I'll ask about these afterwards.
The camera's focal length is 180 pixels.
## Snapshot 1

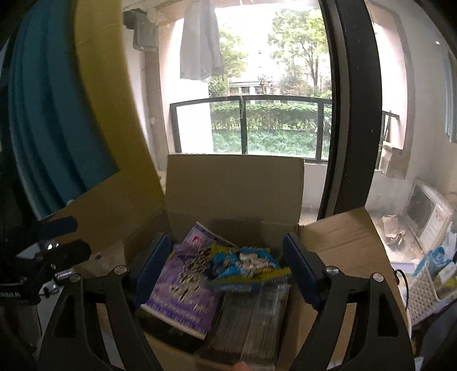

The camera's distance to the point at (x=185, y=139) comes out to one hundred eighty-five centimetres.
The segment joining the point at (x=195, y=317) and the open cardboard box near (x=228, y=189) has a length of twenty-three centimetres.
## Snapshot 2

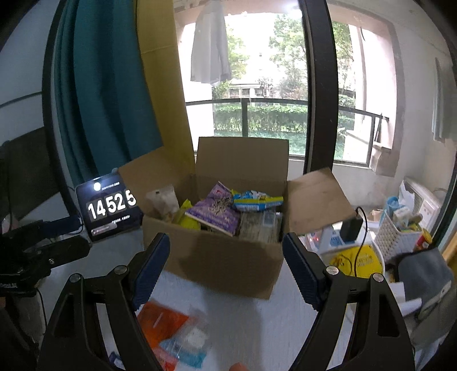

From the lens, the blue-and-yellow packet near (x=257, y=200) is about thirty-seven centimetres away.
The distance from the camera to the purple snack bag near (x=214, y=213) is thirty-six centimetres.
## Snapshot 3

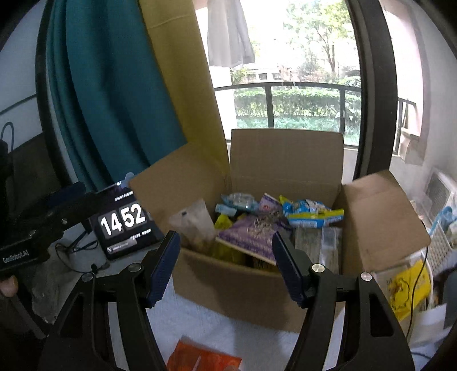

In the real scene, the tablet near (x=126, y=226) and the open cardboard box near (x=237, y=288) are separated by thirty-two centimetres, point to point.
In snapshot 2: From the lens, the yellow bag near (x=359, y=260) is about twenty-five centimetres away.
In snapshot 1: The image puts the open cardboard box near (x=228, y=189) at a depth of thirty-four centimetres.
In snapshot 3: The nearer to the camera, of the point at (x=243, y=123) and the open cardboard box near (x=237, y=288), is the open cardboard box near (x=237, y=288).
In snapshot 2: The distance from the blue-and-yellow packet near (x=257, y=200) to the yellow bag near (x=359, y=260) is twenty-six centimetres.
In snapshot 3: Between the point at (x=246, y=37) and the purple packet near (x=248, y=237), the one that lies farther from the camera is the point at (x=246, y=37).
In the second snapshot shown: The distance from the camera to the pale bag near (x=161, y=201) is thirty-five centimetres.
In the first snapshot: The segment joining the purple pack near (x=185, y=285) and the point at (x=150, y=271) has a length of sixteen centimetres.
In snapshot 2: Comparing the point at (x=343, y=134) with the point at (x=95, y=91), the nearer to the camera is the point at (x=95, y=91).
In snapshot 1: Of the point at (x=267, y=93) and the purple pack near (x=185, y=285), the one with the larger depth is the point at (x=267, y=93).
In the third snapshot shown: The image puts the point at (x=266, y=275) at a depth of eighteen centimetres.
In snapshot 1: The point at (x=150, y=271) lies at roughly eight centimetres from the camera.
